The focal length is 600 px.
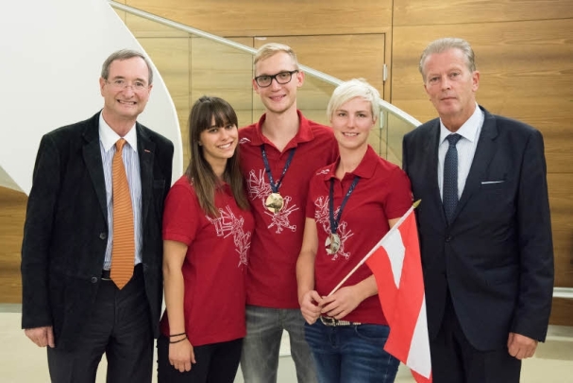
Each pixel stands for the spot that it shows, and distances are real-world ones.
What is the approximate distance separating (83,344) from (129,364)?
0.63 feet

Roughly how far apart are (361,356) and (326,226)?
456mm

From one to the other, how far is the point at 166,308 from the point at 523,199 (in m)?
1.32

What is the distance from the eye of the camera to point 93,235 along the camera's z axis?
7.03 ft

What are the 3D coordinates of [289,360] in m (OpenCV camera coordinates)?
(0.02, 1.09, 3.86)

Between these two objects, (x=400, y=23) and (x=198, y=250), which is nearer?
(x=198, y=250)

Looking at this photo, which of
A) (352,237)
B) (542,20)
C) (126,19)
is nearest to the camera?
(352,237)

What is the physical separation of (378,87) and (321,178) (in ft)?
11.9

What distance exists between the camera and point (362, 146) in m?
2.13

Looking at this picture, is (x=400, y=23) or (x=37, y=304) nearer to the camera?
(x=37, y=304)

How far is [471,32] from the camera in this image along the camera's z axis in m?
5.39

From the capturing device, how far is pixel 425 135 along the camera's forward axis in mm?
2279

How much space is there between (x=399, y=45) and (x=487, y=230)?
3.80 metres

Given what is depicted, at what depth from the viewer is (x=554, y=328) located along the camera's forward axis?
18.1 feet

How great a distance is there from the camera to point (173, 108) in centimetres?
390

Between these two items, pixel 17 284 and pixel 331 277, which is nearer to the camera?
pixel 331 277

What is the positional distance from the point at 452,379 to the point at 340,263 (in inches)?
23.4

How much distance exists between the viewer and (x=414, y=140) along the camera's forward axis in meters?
2.32

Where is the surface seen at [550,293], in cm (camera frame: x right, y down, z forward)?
(90, 35, 204)

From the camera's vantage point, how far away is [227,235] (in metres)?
2.18

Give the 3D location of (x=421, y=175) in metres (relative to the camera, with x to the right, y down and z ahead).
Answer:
(0.49, -0.06, 2.17)

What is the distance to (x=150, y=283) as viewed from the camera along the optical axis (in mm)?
2219

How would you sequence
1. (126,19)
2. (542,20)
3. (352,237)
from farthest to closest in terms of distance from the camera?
(542,20), (126,19), (352,237)
